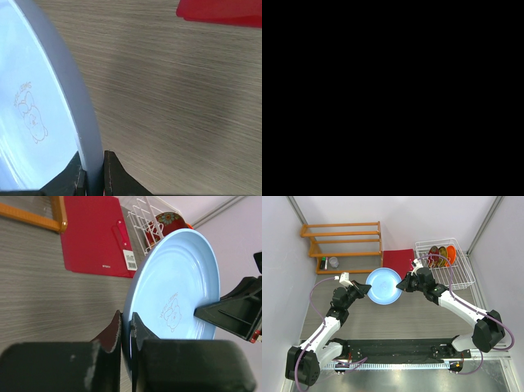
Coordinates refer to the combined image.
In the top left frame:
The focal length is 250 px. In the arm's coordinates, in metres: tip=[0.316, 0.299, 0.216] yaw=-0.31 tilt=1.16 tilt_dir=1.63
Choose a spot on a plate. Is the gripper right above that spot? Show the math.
Plate: pixel (18, 81)
Spot straight below the gripper: (202, 159)
Offset right in the picture: about -0.060 m
Offset up in the picture: about 0.053 m
Picture right, in the arm's axes = (cos(yaw), sin(yaw)) = (cos(-0.31), sin(-0.31)) = (0.952, -0.305)
Picture up, in the arm's axes = (-sin(yaw), cos(yaw)) = (0.305, 0.952)
Move = offset right * picture right + offset up * picture up = -0.060 * (0.952, -0.305) + 0.053 * (0.305, 0.952) = (-0.041, 0.069) m
New position = tip + move = (0.316, 0.299) + (-0.041, 0.069) = (0.275, 0.368) m
Distance to move = sqrt((-0.041)^2 + 0.069^2) = 0.080 m
Lined up (within 0.02 m)? 0.080 >= 0.02, so no
